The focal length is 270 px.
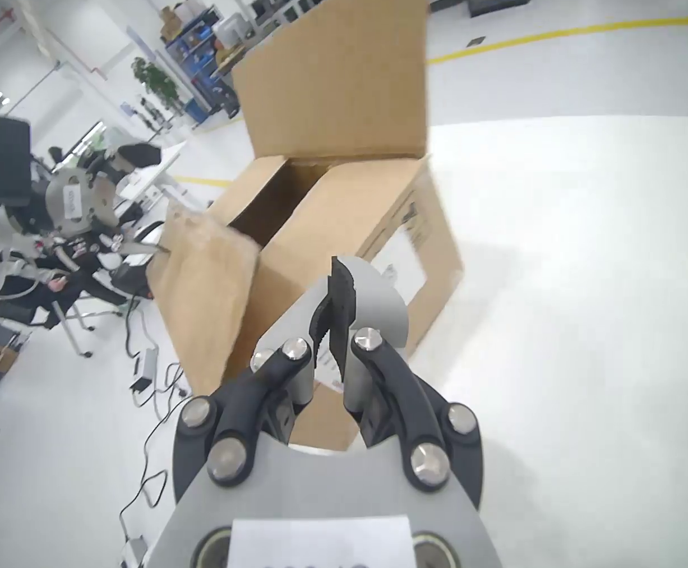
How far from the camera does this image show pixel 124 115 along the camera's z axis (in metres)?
4.73

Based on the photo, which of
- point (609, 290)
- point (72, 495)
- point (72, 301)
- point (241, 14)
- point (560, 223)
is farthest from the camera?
point (241, 14)

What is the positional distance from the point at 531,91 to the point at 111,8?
600.4cm

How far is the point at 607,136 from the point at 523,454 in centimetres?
36.8

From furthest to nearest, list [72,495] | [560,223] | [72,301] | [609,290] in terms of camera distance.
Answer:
[72,301] > [72,495] > [560,223] > [609,290]

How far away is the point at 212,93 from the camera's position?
4.42 m

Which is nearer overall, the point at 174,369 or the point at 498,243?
the point at 498,243

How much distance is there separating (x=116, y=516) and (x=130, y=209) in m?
3.84

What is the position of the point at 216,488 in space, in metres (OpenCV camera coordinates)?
(-0.026, 0.042, 0.052)

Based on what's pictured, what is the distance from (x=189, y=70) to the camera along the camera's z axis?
431.4 cm

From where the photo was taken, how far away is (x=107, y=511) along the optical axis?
1166 mm

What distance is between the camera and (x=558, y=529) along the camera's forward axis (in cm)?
16.9

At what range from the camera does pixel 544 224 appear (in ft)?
0.94

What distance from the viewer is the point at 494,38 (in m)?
1.69

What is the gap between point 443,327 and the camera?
0.28 m

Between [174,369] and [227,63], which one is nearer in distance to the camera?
[174,369]

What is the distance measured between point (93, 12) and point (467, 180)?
7134 millimetres

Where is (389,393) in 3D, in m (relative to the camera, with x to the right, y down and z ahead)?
(0.012, 0.030, 0.073)

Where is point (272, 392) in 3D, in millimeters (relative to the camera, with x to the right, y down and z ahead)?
(-20, 30, 74)

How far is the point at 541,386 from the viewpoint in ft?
0.72

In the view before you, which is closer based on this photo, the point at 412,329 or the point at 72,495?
the point at 412,329

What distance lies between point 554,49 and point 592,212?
186.7 centimetres

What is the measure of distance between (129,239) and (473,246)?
0.39 meters
